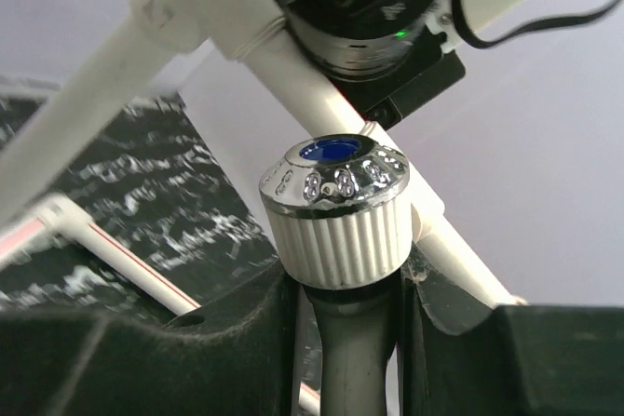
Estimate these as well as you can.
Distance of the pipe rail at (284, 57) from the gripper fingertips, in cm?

about 8.9 centimeters

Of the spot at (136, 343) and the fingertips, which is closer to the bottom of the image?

the spot at (136, 343)

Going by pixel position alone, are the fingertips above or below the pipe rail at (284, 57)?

below

